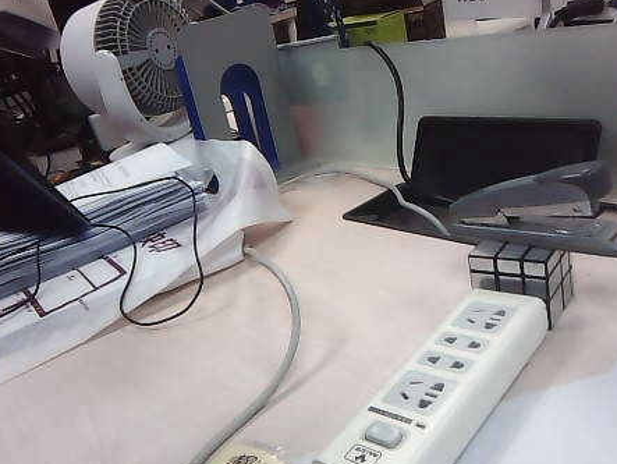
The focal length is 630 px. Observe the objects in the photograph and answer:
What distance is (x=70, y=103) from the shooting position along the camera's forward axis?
1.535 metres

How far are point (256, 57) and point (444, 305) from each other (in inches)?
21.42

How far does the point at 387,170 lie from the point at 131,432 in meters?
0.518

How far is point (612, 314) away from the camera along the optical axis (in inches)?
18.05

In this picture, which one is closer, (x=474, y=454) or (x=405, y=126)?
(x=474, y=454)

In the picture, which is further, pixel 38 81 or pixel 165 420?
pixel 38 81

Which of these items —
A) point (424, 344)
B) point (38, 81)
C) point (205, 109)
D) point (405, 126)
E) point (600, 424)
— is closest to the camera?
point (600, 424)

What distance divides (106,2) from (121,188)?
1.243 feet

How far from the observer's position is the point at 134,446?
1.478 feet

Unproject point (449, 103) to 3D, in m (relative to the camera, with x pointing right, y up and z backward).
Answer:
(0.163, 0.148, -0.748)

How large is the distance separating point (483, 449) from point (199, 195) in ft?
1.608

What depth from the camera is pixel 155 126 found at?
105.7 cm

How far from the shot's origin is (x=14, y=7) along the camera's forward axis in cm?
32.5

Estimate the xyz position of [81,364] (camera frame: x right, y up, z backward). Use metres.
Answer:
(-0.210, -0.123, -0.582)

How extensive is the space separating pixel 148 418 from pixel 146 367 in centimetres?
7.6

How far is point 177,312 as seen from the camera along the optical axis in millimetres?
630

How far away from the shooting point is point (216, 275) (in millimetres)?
691

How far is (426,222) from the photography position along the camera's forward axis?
681 millimetres

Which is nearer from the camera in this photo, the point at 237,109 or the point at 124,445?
the point at 124,445

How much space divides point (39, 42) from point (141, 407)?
10.97 inches

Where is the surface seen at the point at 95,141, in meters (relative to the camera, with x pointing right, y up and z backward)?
(-0.468, 0.198, -1.411)

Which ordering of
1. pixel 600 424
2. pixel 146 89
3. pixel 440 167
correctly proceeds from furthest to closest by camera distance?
pixel 146 89, pixel 440 167, pixel 600 424

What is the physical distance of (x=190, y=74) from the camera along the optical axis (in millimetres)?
870
